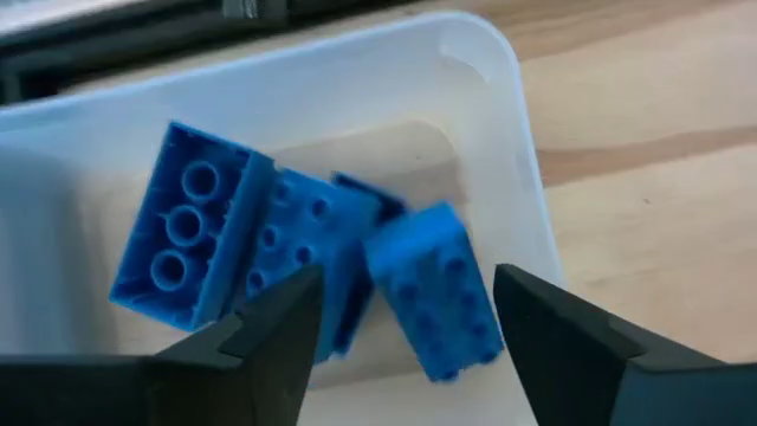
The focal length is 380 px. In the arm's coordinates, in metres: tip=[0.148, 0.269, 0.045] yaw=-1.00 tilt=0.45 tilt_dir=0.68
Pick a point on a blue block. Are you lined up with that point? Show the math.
Blue block: at (432, 290)
Going straight down, the gripper lands at: (416, 281)
Gap right in the picture ~ 0.006 m
Gap up in the picture ~ -0.002 m
Picture right, in the arm's axes = (cos(yaw), sin(yaw)) = (cos(-1.00), sin(-1.00)) = (0.540, -0.841)
Picture up, in the arm's axes = (-sin(yaw), cos(yaw)) = (0.841, 0.540)
Move = gap right * picture right + gap up * picture up = 0.006 * (0.540, -0.841) + (-0.002) * (0.841, 0.540) = (0.002, -0.006) m
Goal = tip + move = (0.148, 0.269) + (0.002, -0.006) = (0.150, 0.263) m
Distance to move = sqrt(0.002**2 + (-0.006)**2) = 0.006 m
Lined up (within 0.02 m)? 0.006 < 0.02, so yes
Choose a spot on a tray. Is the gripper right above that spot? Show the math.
Tray: at (497, 141)
Going straight down, the gripper lands at: (416, 281)
Gap right in the picture ~ 0.038 m
Gap up in the picture ~ 0.058 m
Picture right, in the arm's axes = (cos(yaw), sin(yaw)) = (cos(-1.00), sin(-1.00)) = (0.540, -0.841)
Picture up, in the arm's axes = (-sin(yaw), cos(yaw)) = (0.841, 0.540)
Move = gap right * picture right + gap up * picture up = 0.038 * (0.540, -0.841) + 0.058 * (0.841, 0.540) = (0.069, -0.001) m
Goal = tip + move = (0.148, 0.269) + (0.069, -0.001) = (0.217, 0.268) m
Distance to move = sqrt(0.069**2 + (-0.001)**2) = 0.069 m
Lined up (within 0.02 m)? 0.069 >= 0.02, so no
